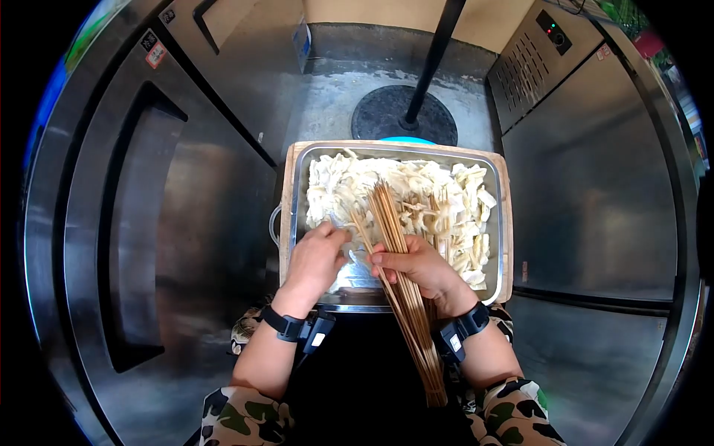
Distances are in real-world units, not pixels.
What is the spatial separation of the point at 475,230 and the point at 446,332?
0.777 feet

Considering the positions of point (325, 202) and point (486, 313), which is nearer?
point (486, 313)

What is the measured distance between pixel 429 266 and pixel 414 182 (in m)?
0.173

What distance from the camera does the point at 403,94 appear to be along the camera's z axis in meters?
0.813

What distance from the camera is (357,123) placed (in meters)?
0.796

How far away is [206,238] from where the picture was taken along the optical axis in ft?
1.174

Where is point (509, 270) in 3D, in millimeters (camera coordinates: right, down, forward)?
(316, 93, 427)

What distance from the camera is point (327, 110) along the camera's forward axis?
2.711 feet

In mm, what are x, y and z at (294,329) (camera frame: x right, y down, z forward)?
(-94, 133, 269)

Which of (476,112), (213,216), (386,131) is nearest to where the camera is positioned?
(213,216)

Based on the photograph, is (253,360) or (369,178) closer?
(253,360)

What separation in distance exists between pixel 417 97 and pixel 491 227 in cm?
46.9

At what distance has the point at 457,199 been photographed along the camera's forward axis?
407mm

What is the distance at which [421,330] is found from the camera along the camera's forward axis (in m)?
0.304

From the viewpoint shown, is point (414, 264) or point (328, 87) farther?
point (328, 87)

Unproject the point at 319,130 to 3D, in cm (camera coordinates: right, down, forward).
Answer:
(-17.8, -37.6, 81.0)

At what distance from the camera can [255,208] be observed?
48.2 centimetres

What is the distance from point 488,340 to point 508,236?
0.266 m

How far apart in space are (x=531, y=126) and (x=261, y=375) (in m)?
0.930

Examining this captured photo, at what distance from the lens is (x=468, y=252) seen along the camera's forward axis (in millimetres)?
398

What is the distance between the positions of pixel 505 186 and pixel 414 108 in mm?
415

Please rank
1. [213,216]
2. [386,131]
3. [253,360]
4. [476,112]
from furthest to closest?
[476,112]
[386,131]
[213,216]
[253,360]

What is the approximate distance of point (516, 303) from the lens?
2.096ft
